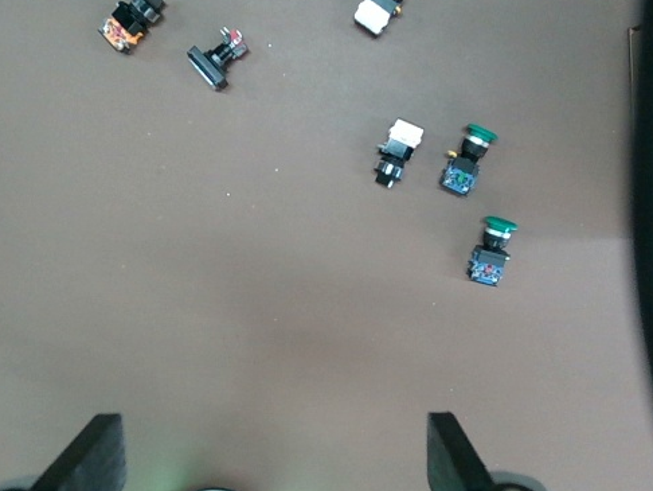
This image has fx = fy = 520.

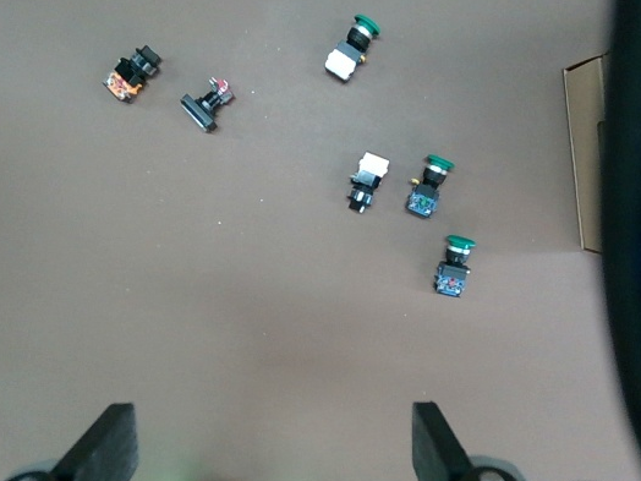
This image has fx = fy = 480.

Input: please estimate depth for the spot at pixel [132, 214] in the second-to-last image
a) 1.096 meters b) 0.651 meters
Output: b) 0.651 meters
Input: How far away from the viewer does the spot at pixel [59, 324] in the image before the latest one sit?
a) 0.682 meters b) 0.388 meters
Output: a) 0.682 meters
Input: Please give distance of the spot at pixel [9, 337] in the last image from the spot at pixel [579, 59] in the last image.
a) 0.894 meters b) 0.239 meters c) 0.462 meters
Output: a) 0.894 meters
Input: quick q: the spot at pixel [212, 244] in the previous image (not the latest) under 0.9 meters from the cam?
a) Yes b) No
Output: a) Yes
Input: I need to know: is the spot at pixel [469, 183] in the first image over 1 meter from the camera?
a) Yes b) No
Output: b) No
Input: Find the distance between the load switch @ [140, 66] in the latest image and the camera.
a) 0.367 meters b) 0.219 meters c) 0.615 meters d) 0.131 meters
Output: c) 0.615 meters
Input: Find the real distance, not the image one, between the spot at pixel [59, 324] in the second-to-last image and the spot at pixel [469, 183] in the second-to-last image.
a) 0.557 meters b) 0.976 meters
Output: a) 0.557 meters
